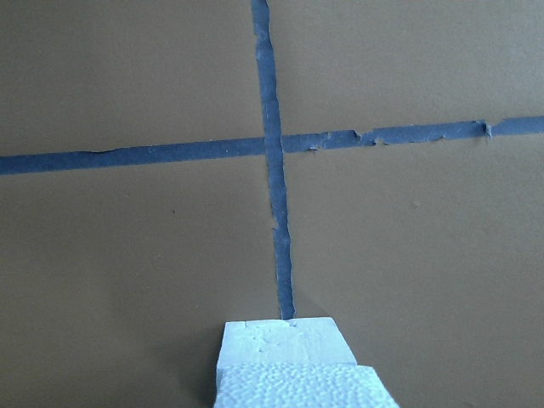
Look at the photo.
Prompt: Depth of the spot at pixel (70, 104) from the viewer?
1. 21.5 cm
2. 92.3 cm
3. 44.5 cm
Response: 1

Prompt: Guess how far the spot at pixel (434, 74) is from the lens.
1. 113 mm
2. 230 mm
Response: 2

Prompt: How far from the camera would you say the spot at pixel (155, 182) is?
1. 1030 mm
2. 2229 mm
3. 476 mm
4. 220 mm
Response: 4

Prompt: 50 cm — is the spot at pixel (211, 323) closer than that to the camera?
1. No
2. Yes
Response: 2

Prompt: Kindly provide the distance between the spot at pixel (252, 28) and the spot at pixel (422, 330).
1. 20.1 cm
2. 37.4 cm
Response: 1

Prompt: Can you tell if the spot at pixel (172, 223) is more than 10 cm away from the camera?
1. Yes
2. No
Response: 1

